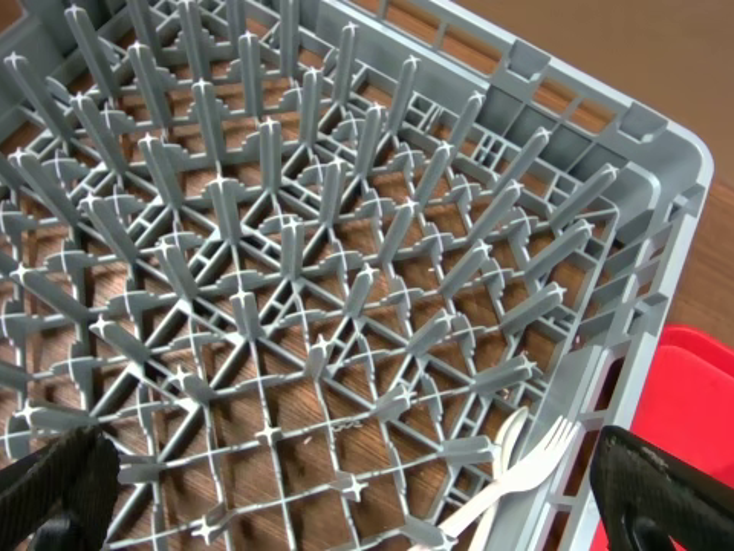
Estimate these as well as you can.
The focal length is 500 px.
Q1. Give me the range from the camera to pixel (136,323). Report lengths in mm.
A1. 337 mm.

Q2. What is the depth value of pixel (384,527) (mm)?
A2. 326 mm.

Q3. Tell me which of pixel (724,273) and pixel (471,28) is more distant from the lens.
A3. Pixel (724,273).

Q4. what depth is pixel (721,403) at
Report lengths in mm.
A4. 394 mm.

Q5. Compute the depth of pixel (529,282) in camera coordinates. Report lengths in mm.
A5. 398 mm.

